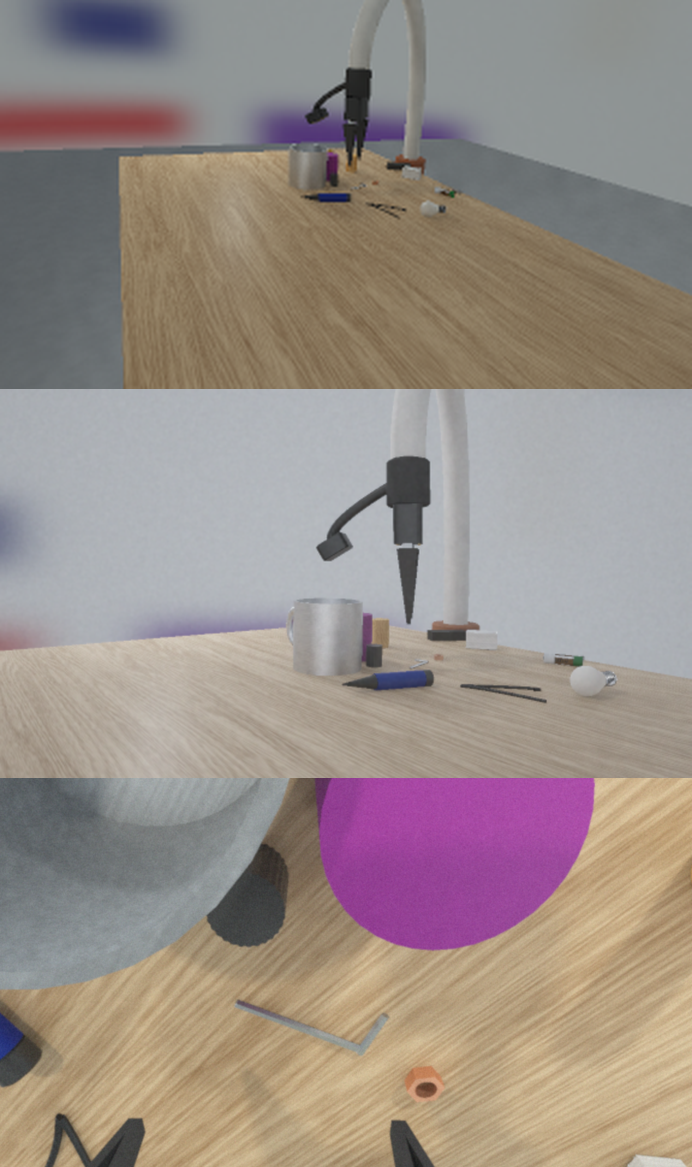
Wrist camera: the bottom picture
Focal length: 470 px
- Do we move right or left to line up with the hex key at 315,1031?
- Right.
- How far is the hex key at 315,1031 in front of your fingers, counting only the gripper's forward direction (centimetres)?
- About 5.9 centimetres.
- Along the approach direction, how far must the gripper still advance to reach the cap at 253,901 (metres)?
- About 0.031 metres.
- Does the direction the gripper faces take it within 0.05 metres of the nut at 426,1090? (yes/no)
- No.
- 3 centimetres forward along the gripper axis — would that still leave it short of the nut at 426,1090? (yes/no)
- Yes.
